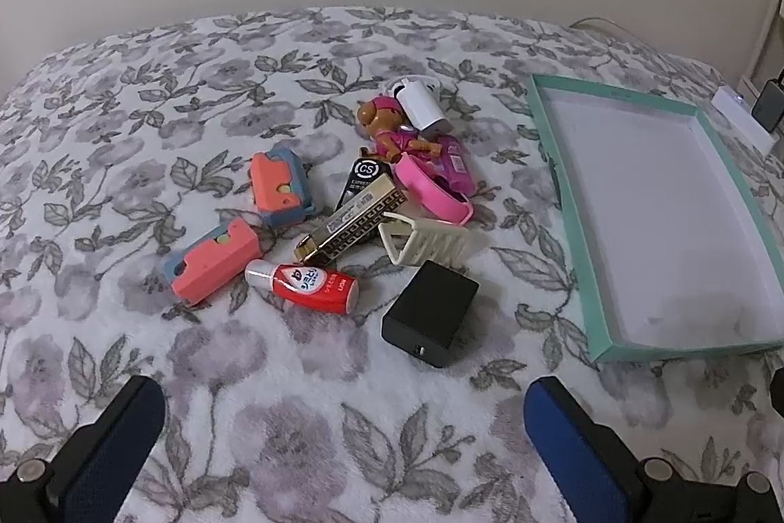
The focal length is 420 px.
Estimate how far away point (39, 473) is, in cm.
6.2
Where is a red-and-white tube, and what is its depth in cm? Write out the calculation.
Pixel: (311, 286)
Opposite edges: (244, 273), (357, 297)
Size in the image = sqrt((357 - 244)^2 + (297 - 273)^2) = 116 px
True size ≈ 7.8 cm
Distance = focal length * true size / size in the image = 420 * 7.8 / 116 = 28.2 cm
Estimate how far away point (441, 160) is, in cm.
33.0
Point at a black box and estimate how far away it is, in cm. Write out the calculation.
Pixel: (422, 321)
Opposite edges: (409, 353), (451, 270)
Size in the image = sqrt((451 - 409)^2 + (353 - 270)^2) = 93 px
True size ≈ 5.6 cm
Distance = focal length * true size / size in the image = 420 * 5.6 / 93 = 25.3 cm
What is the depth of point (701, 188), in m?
0.31
